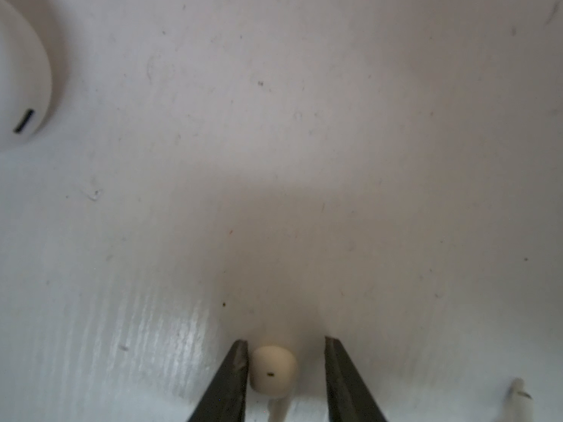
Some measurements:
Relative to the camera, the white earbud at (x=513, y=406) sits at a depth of 0.104m.
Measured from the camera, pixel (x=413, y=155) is 0.097m away.
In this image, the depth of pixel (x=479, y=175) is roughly 0.099m.
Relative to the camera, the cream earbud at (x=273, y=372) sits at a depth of 0.093m.
